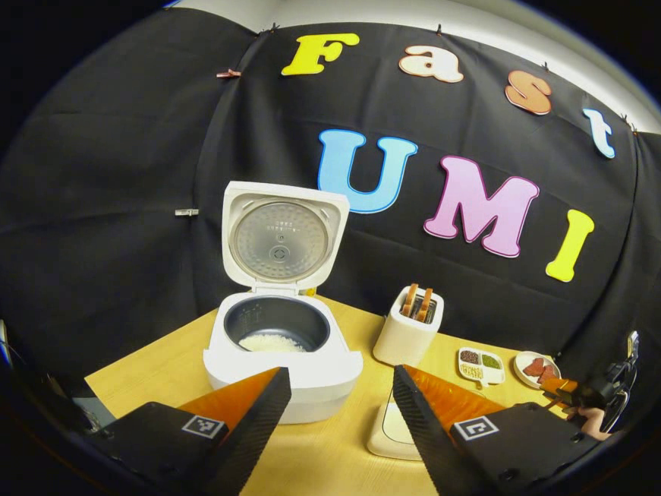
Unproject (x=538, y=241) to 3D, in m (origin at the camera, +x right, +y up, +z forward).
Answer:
(0.666, 0.038, 0.569)

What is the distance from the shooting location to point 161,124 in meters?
0.599

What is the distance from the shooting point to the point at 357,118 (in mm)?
706

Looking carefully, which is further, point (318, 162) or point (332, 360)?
point (318, 162)

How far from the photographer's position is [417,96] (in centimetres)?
61.7

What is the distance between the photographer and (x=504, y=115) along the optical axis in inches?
20.56

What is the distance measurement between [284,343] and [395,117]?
80.6cm

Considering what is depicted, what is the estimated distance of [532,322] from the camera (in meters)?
0.607

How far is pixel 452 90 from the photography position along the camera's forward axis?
22.13 inches

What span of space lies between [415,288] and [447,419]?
49.4 centimetres

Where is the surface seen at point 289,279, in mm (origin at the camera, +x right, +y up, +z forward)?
(-89, -76, 518)

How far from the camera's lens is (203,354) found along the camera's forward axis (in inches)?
10.34

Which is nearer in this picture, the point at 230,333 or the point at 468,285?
the point at 230,333

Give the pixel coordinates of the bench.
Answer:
[323,468]

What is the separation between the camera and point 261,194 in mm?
404

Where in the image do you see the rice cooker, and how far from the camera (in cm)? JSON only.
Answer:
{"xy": [281, 339], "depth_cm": 50.6}

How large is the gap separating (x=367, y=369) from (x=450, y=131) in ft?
2.637

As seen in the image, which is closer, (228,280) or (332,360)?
(332,360)

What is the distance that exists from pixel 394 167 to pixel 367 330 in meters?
0.571
